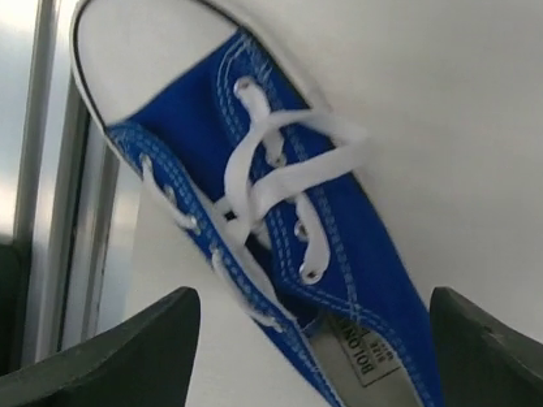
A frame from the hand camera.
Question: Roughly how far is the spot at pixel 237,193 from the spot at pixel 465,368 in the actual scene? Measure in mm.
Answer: 110

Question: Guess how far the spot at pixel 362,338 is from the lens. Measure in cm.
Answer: 22.6

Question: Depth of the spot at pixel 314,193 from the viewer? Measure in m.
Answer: 0.201

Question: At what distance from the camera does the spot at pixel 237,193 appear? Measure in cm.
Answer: 19.4

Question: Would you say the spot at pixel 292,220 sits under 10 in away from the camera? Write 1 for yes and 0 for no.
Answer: 1

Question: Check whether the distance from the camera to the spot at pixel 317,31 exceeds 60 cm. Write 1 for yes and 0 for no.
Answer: 0

